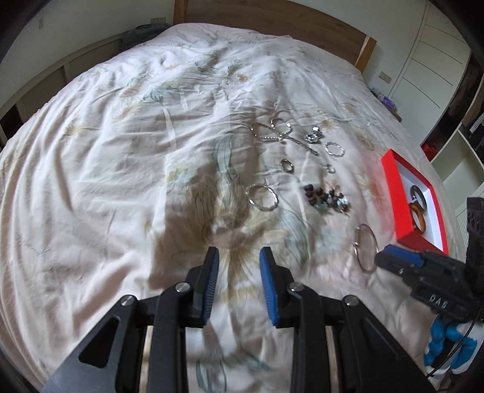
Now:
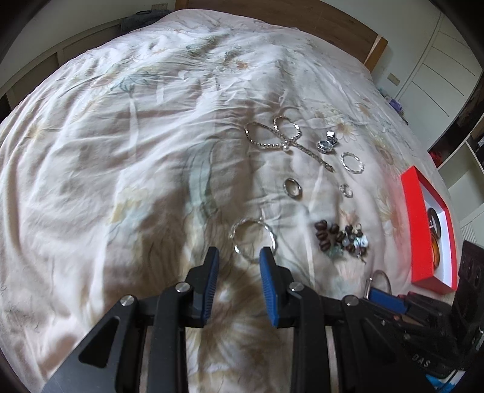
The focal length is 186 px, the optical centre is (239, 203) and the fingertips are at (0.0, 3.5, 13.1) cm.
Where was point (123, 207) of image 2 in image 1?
[175, 173]
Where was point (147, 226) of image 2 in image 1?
[194, 182]
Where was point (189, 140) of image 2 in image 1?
[214, 134]
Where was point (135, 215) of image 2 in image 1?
[185, 176]
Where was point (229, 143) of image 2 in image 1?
[241, 136]
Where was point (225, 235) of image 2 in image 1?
[242, 192]
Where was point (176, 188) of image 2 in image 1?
[210, 162]
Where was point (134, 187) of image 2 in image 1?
[181, 162]
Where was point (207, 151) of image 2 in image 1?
[227, 141]
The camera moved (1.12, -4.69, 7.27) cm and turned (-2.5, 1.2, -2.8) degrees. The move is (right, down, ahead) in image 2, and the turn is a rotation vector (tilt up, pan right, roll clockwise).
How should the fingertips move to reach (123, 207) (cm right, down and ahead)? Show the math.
Same point in image 1: (175, 173)
Lens distortion: too large to triangulate
Depth: about 11.4 cm
Right of the camera: about -8.3 cm
Down from the camera: about 0.3 cm
Offset = (right, down, depth) - fingertips = (-8.3, 0.3, 11.4) - (0.0, 3.5, 13.1) = (-8.3, -3.2, -1.7) cm
If I closed now, would that point be between the fingertips? no
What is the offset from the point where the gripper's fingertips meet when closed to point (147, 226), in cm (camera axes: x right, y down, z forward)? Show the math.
Same point in image 1: (194, 182)
Lens distortion: small
Without the rotation = (194, 182) rotated by (2.5, -1.2, 2.8) degrees = (191, 171)
Disparity in y = 171 - 226 = -55 px
Pixels from centre = 171 - 203 = -32 px
Depth = (focal length * move down - pixels from centre * move ahead) / disparity = (186 * (-4.69) - (-32) * 7.27) / (-55) = (-872.34 - (-232.64)) / (-55) = -639.7 / (-55) = 11.6 cm
Right of the camera: about -6.3 cm
Down from the camera: about 1.6 cm
Offset = (right, down, depth) - fingertips = (-6.3, 1.6, 11.6) - (0.0, 3.5, 13.1) = (-6.3, -1.9, -1.5) cm
If I closed now, would that point be between the fingertips? no
